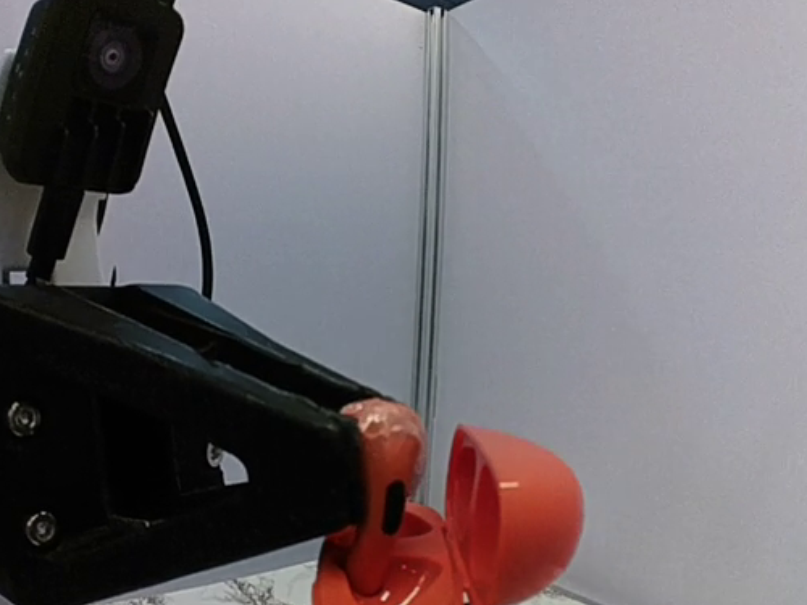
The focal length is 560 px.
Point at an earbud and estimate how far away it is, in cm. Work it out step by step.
Pixel: (389, 425)
Opposite edges: (383, 400), (387, 576)
Size in pixels = sqrt((387 - 383)^2 + (576 - 400)^2) = 176 px
Physical size ≈ 2.5 cm
Depth = focal length * physical size / size in pixels = 560 * 2.5 / 176 = 8.0 cm
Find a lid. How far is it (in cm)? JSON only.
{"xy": [515, 505], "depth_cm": 6.2}
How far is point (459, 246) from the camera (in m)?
0.933
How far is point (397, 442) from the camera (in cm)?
7.5
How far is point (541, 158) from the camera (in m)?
0.781
